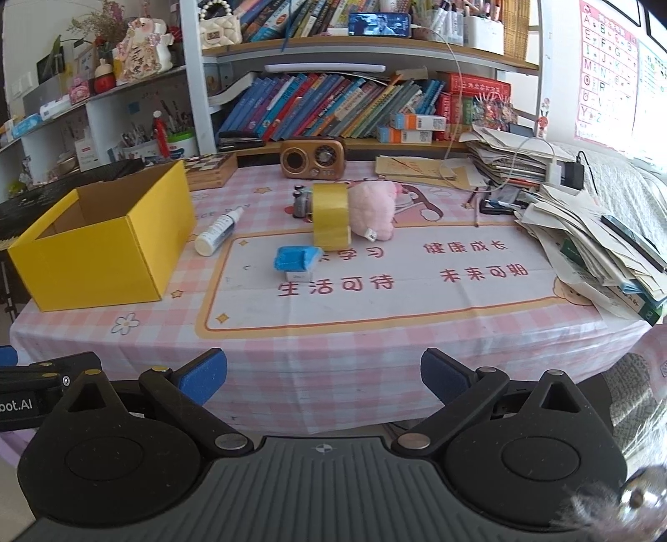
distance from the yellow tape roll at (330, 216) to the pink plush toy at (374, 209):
6.8 centimeters.
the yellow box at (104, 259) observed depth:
29.7 centimeters.
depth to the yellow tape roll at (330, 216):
35.8 centimeters.
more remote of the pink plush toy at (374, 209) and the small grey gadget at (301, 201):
The small grey gadget.
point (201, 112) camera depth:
66.5 centimeters.
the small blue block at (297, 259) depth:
34.7 centimeters.
